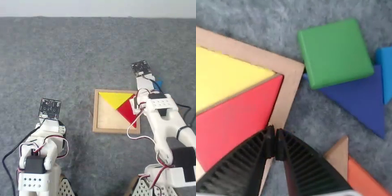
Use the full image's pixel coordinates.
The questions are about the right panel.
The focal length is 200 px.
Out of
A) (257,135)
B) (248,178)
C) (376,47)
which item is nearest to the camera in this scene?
(248,178)

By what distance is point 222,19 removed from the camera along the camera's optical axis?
12.2 cm

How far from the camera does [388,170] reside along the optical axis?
0.467ft

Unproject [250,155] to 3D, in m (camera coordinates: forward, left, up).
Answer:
(0.098, 0.021, -0.028)

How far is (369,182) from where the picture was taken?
0.443ft

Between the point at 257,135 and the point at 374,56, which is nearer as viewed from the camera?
the point at 257,135

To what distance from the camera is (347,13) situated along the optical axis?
0.128 meters

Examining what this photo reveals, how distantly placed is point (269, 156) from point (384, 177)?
83mm

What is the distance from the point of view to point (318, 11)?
0.414ft

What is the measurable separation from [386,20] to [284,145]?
0.325 ft

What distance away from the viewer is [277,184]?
0.452ft

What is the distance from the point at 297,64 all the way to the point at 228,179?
2.82 inches

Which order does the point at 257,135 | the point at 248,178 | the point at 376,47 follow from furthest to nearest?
the point at 376,47, the point at 257,135, the point at 248,178

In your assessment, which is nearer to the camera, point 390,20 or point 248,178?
point 248,178

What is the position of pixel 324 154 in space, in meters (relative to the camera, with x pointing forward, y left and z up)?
(0.137, -0.020, -0.038)

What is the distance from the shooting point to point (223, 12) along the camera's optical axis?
12.1cm

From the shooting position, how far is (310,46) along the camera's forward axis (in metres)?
0.117

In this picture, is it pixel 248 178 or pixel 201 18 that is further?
pixel 201 18

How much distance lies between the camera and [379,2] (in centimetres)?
12.9

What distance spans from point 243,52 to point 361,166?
4.24 inches

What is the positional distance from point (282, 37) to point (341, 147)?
0.078m

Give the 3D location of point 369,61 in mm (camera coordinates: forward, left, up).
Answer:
(117, -42, 20)

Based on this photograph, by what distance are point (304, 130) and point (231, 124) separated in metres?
0.047
